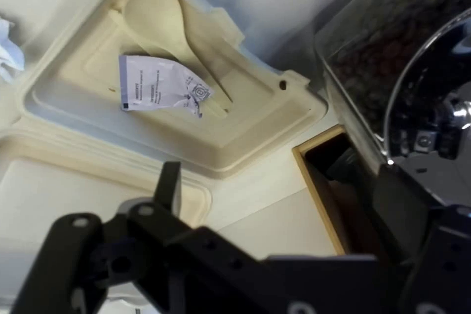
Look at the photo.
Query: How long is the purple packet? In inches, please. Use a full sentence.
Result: The estimate for the length of the purple packet is 2.9 in.
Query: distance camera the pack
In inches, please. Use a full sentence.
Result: The estimated depth of the pack from the camera is 10.9 in.
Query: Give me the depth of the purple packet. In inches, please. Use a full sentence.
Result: Measured from the camera, the purple packet is 10.8 in away.
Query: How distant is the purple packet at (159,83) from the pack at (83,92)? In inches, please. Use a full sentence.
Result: Measured point to point, the pack and the purple packet are 2.3 in apart.
